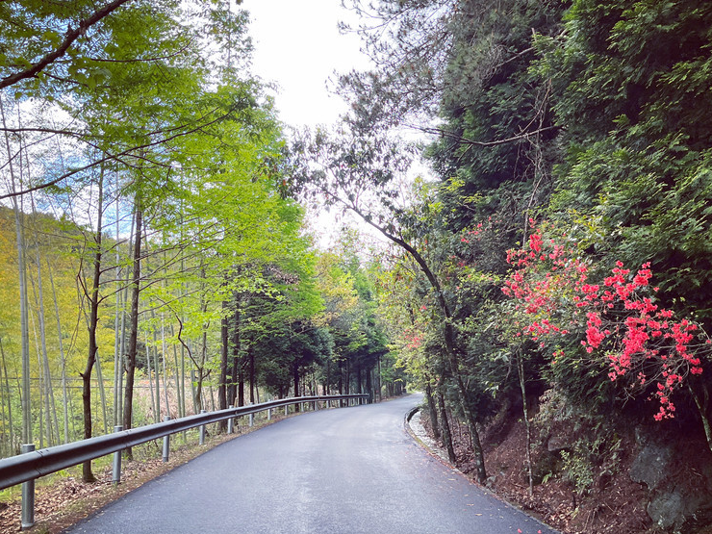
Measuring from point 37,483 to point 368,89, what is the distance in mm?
12308

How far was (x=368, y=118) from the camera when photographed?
349 inches

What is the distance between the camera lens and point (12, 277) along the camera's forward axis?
50.2ft

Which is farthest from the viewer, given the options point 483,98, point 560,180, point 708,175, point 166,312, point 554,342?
point 166,312

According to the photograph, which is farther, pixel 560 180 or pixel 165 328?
pixel 165 328

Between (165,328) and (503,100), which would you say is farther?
(165,328)

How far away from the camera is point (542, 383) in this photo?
8.64 m

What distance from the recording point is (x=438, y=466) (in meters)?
8.86

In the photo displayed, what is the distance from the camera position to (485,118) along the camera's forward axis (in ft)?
32.6

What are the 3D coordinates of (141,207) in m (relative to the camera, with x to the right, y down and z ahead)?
(-3.45, -0.93, 8.08)

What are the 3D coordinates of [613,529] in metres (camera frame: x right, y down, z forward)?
(2.59, 2.64, 4.64)

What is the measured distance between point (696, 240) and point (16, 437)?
28568 millimetres

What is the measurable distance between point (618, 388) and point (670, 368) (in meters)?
0.88

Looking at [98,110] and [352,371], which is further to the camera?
[352,371]

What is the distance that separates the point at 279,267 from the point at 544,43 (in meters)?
13.4

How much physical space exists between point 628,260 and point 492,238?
448cm

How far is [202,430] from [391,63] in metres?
8.50

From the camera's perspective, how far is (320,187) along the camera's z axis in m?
9.18

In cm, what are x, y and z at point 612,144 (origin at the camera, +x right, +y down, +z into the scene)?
(277, -129, 537)

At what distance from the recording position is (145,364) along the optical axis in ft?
80.5

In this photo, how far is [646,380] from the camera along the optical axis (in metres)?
4.36

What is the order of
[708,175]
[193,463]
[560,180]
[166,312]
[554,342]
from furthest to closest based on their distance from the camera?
1. [166,312]
2. [193,463]
3. [560,180]
4. [554,342]
5. [708,175]

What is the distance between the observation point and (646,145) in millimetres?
5099
